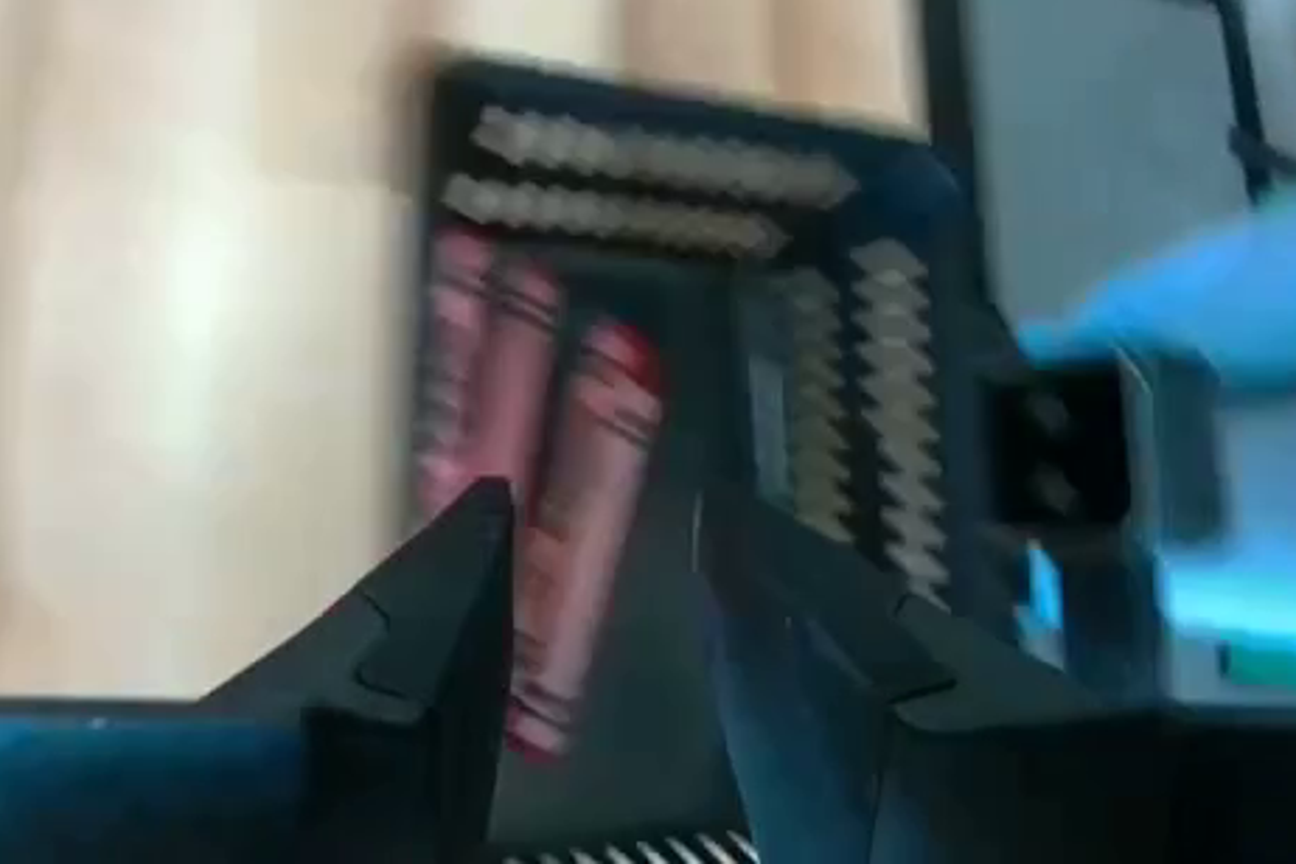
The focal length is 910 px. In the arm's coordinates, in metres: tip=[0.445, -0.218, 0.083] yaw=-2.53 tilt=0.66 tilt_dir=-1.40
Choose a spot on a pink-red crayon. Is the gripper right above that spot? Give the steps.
Pink-red crayon: pixel (576, 528)
Spot straight below the gripper: (446, 553)
Gap right in the picture ≈ 0.025 m
Gap up in the picture ≈ 0.004 m
Picture right, in the arm's axes = (cos(yaw), sin(yaw)) = (cos(-2.53), sin(-2.53)) = (-0.819, -0.574)
Picture up, in the arm's axes = (-sin(yaw), cos(yaw)) = (0.574, -0.819)
Move = gap right × picture right + gap up × picture up = 0.025 × (-0.819, -0.574) + 0.004 × (0.574, -0.819) = (-0.018, -0.018) m
Goal = tip + move = (0.445, -0.218) + (-0.018, -0.018) = (0.427, -0.236) m
Distance to move = √((-0.018)² + (-0.018)²) = 0.025 m
Lined up (within 0.02 m)? 0.025 ≥ 0.02, so no
